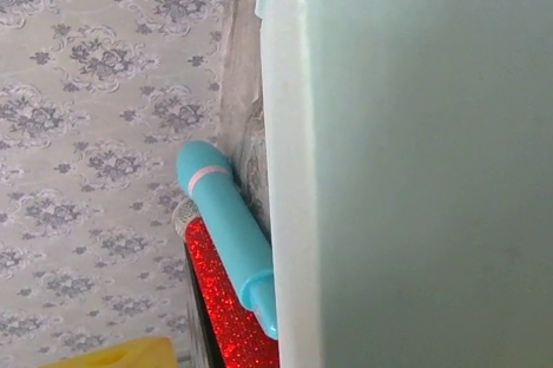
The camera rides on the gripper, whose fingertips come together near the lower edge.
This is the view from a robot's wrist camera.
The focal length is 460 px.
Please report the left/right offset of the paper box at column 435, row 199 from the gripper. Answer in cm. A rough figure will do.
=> right by 1
